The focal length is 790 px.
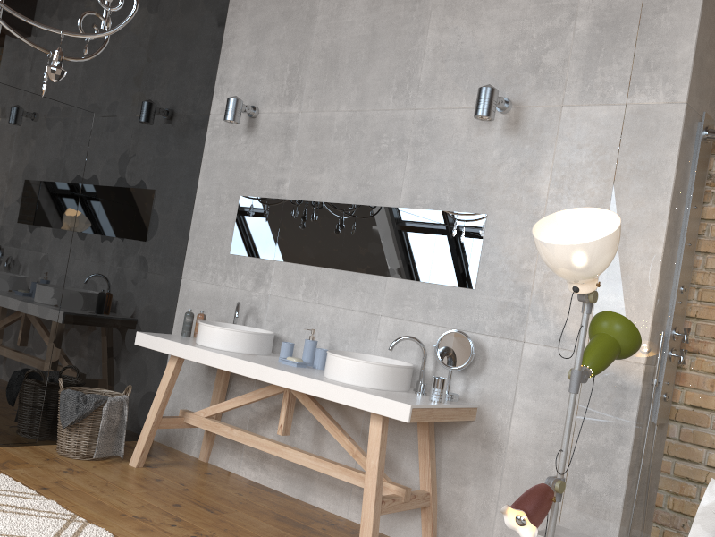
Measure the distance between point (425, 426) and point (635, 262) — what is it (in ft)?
4.95

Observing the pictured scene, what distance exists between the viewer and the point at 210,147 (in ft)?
17.6

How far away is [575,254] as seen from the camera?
7.48 feet

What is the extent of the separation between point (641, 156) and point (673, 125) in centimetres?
15

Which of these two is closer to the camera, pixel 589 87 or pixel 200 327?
pixel 589 87

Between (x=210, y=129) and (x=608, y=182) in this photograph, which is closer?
(x=608, y=182)

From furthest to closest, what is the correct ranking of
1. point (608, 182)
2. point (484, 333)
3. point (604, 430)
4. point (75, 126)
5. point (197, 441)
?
1. point (197, 441)
2. point (75, 126)
3. point (484, 333)
4. point (608, 182)
5. point (604, 430)

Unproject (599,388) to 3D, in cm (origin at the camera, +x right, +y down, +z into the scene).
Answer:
(86, 43, 280)

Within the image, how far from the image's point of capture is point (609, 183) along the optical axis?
11.6 feet

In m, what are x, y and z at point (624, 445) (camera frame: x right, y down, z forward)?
(0.92, 0.61, 2.72)

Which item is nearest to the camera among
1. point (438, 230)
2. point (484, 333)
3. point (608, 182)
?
point (608, 182)

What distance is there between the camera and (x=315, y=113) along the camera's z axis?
15.7 ft

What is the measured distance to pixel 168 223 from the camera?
17.2 ft

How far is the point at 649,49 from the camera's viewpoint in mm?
2852

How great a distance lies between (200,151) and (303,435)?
6.86 ft

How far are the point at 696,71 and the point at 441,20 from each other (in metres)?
1.81

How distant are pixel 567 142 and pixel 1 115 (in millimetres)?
2996

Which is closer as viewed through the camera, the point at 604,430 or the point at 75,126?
the point at 604,430

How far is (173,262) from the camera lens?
532 centimetres

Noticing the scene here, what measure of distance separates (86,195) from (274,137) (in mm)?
1187

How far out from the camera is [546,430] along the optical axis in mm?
3578

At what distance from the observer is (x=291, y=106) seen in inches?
193

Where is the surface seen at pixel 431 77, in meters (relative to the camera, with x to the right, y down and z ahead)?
(0.40, -1.02, 4.26)
